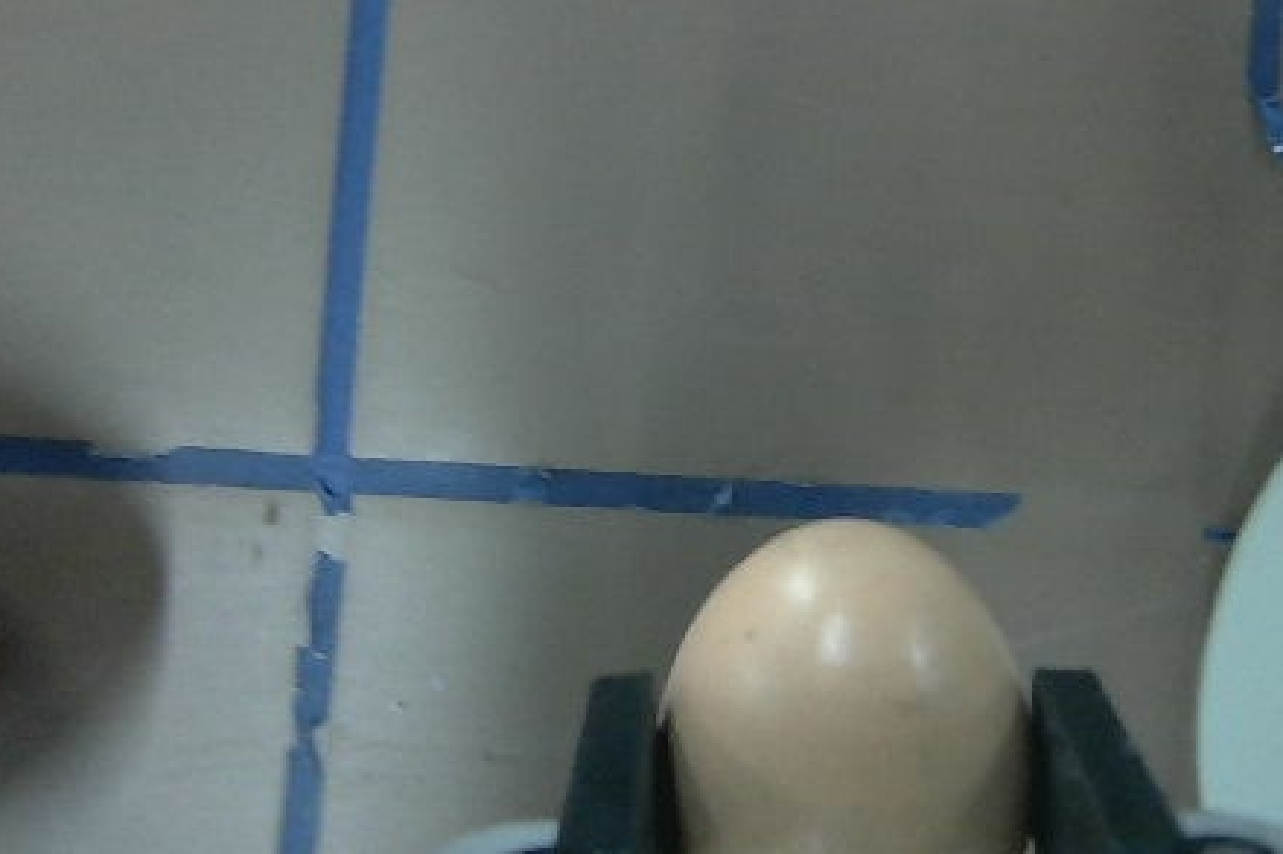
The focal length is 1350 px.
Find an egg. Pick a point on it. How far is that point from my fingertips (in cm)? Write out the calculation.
Where the fingertips would meet: at (841, 759), depth ≈ 16.0 cm
Egg: at (841, 692), depth ≈ 14.5 cm
Ahead = object depth − fingertip depth = 14.5 − 16.0 = -1.5 cm
Right of the fingertips ≈ -0.1 cm
Down from the fingertips ≈ -1.3 cm
Total distance = √(ahead² + right² + down²) = √((-1.5)² + (-0.1)² + (-1.3)²) = 2.0 cm
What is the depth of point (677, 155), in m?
0.366
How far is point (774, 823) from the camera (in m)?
0.142
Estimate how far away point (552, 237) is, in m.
0.364
